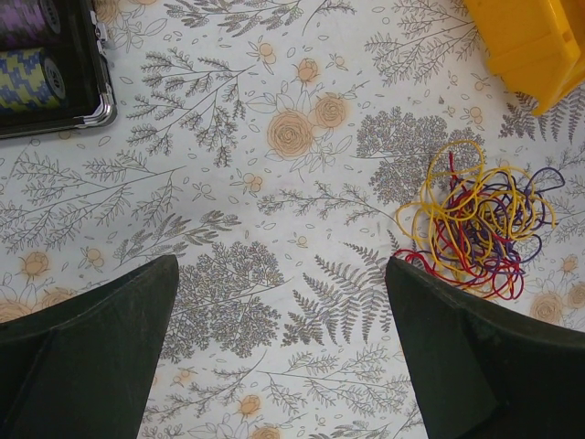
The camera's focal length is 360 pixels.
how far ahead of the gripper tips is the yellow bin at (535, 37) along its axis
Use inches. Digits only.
8.0
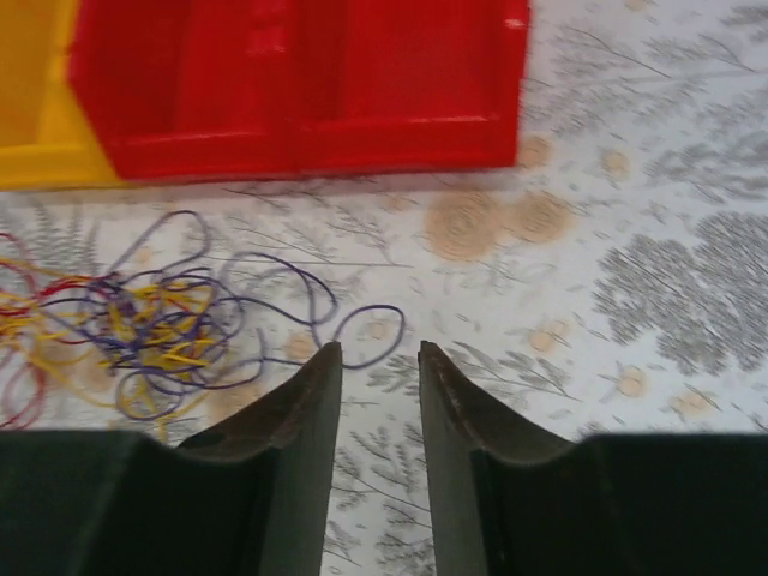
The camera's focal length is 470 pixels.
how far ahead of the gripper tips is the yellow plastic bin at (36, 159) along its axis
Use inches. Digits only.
6.9
